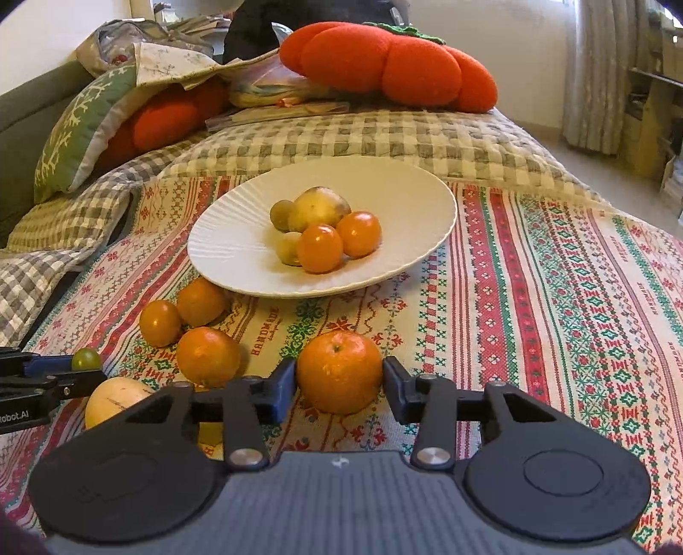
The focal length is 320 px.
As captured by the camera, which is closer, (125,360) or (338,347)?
(338,347)

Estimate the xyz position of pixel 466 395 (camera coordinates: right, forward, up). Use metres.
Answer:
(0.040, 0.090, -0.033)

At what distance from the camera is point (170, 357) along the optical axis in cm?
20.4

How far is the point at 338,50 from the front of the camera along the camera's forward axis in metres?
0.35

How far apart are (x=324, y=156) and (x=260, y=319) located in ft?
0.69

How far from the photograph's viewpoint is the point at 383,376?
129 millimetres

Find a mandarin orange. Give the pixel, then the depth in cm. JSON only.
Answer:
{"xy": [339, 372], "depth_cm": 12.4}

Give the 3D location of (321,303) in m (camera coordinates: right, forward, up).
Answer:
(-0.012, 0.220, -0.009)

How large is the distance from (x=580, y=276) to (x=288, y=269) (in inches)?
9.62

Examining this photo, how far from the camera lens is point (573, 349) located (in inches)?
6.53

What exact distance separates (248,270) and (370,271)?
0.292 feet

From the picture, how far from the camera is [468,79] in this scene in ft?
1.18

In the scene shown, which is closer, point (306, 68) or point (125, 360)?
point (125, 360)

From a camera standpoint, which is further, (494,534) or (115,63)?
(115,63)

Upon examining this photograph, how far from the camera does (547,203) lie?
281 mm

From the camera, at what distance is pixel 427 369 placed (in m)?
0.17

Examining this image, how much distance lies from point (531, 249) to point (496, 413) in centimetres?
23.0

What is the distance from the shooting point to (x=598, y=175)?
1.24 meters
